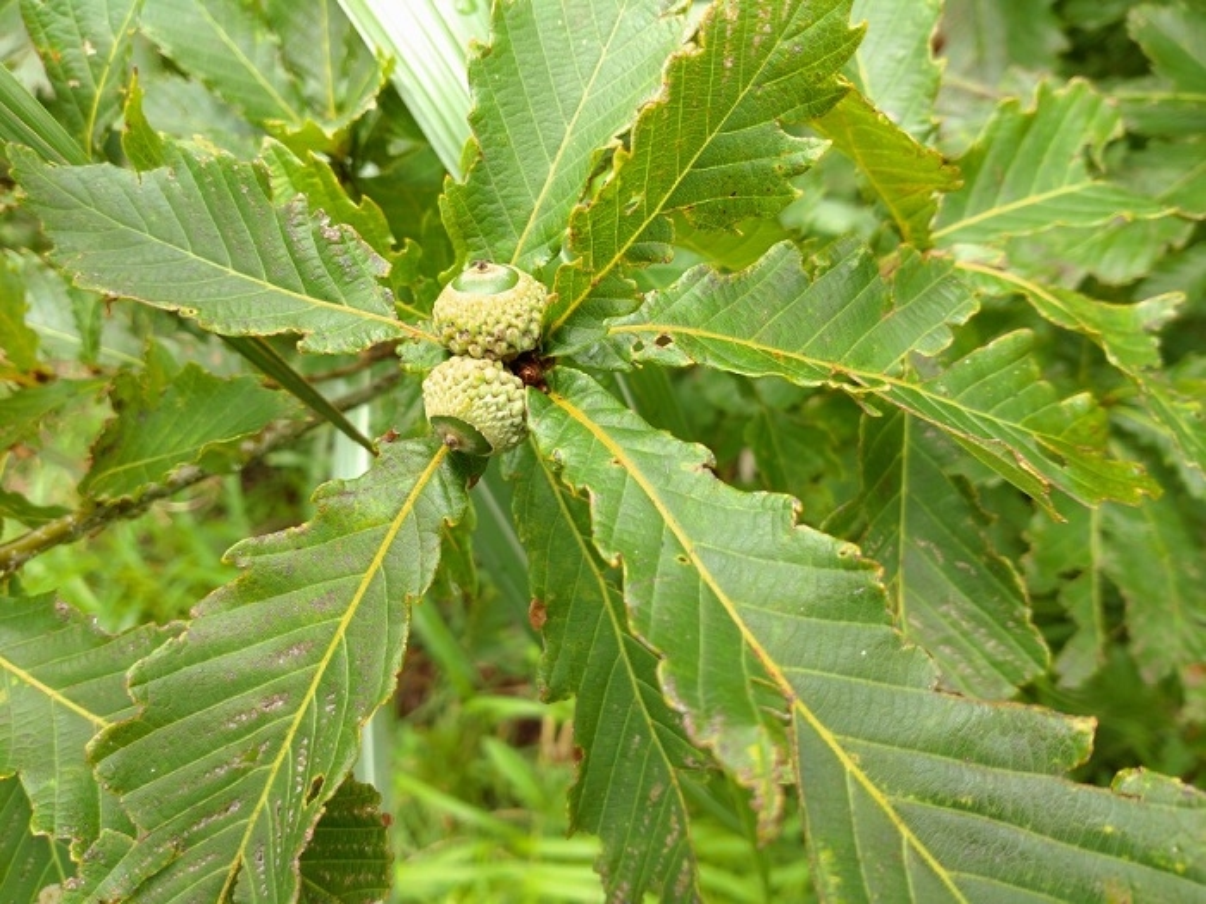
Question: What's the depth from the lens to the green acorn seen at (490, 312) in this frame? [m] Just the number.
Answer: 0.229

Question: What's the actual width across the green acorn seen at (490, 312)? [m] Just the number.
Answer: 0.019

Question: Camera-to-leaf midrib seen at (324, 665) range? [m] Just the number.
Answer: 0.218

